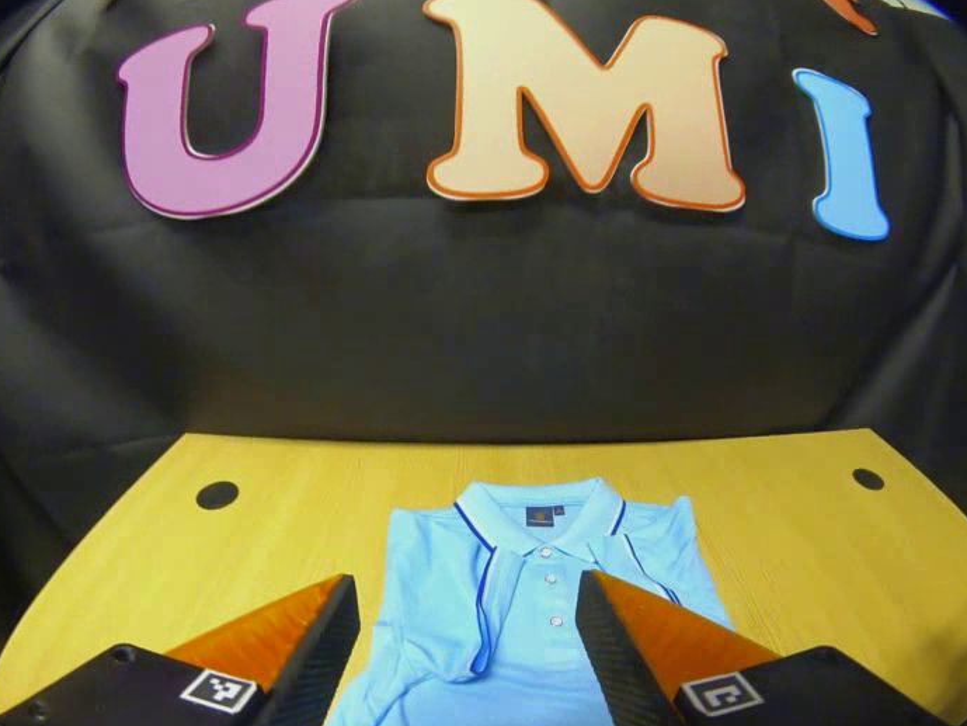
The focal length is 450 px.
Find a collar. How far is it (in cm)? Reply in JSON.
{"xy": [486, 497], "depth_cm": 44.2}
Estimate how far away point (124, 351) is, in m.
0.440
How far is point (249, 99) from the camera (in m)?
0.298
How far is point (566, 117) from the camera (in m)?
0.329
